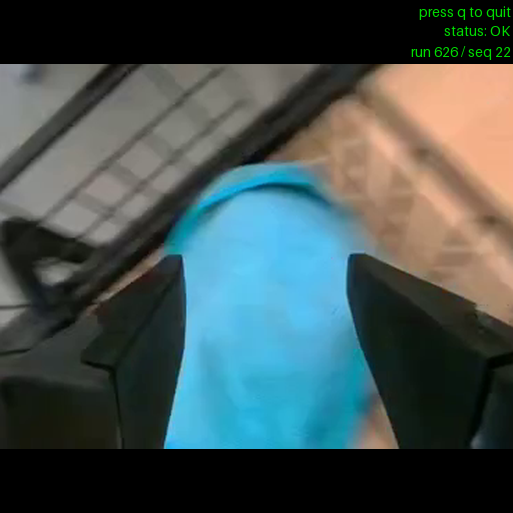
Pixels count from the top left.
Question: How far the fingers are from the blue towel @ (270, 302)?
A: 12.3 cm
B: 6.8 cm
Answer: A

